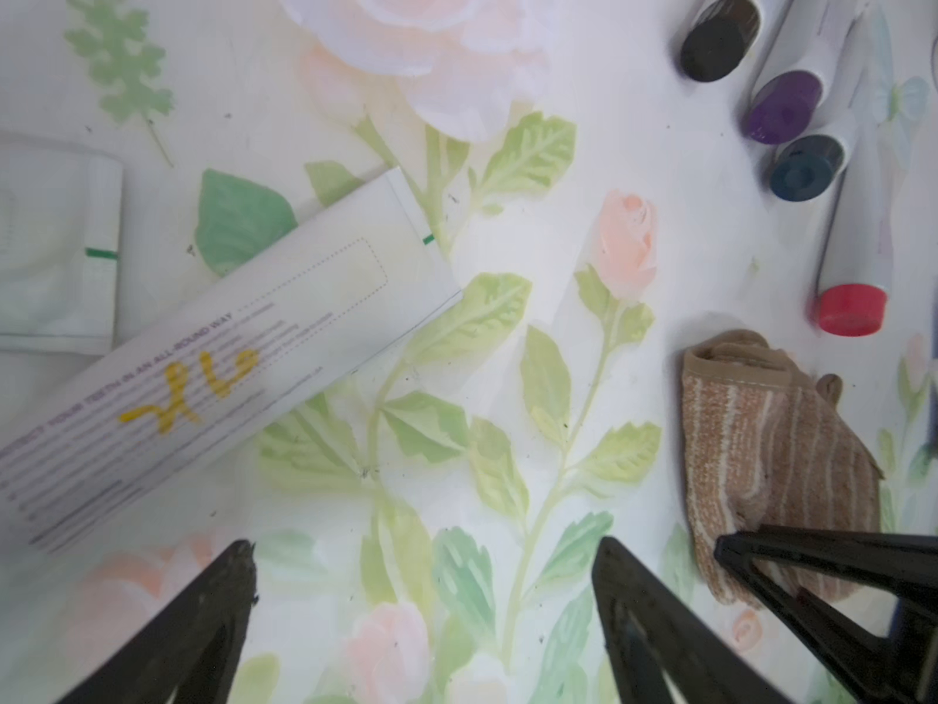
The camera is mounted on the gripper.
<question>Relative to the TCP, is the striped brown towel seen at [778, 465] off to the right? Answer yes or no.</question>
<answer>Yes</answer>
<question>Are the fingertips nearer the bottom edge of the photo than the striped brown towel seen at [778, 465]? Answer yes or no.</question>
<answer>Yes</answer>
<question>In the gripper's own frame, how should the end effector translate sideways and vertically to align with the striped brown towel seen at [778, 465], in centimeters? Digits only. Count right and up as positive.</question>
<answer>17.4, -5.2</answer>
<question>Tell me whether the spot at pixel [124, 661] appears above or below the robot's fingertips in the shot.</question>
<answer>Below</answer>
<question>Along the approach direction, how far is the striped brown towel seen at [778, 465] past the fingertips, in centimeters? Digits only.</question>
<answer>8.7</answer>
